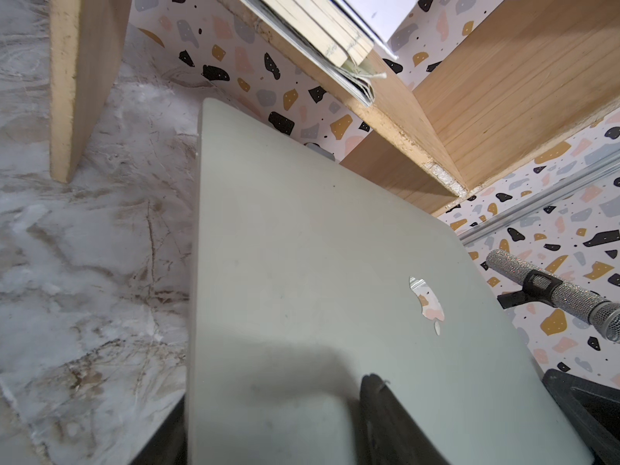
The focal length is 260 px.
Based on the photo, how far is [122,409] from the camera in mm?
185

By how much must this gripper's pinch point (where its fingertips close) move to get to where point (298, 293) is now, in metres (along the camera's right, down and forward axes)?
(0.001, -0.031, 0.008)

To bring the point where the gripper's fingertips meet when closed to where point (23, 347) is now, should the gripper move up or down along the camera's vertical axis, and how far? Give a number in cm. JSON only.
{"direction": "down", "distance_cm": 2.1}

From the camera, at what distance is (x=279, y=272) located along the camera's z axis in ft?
0.33

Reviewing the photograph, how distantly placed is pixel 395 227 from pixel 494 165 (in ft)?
0.64

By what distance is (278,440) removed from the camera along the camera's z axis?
0.07m

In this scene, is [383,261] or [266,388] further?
[383,261]

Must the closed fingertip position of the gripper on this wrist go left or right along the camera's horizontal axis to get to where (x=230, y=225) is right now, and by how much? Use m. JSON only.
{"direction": "left", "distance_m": 0.025}

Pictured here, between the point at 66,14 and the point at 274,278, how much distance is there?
186 millimetres

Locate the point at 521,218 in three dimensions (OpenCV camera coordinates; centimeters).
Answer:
(58.0, -3.4, 76.4)

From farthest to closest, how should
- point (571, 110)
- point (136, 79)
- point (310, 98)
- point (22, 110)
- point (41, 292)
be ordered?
point (310, 98), point (136, 79), point (571, 110), point (22, 110), point (41, 292)

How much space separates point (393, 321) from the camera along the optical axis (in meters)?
0.13

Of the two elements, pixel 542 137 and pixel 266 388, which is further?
pixel 542 137

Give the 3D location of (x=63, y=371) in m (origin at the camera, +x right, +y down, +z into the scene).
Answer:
(-0.179, 0.094, 0.174)

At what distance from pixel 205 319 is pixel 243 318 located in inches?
0.48

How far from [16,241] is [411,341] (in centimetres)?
29.1

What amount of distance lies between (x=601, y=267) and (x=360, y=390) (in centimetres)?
81.9

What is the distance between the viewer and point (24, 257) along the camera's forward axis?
0.19m

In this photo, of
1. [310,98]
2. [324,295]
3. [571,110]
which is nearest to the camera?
[324,295]

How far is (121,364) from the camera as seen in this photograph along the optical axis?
19.8cm

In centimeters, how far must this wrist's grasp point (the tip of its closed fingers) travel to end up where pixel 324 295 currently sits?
3.6

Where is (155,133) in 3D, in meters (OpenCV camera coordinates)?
(-0.198, -0.117, 0.326)

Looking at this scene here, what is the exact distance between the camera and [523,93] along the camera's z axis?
0.31 m

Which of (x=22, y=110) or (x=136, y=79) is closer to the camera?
(x=22, y=110)

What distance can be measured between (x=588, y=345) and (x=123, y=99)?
0.95 m

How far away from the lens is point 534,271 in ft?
1.53

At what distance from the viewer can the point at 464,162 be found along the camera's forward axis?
1.107ft
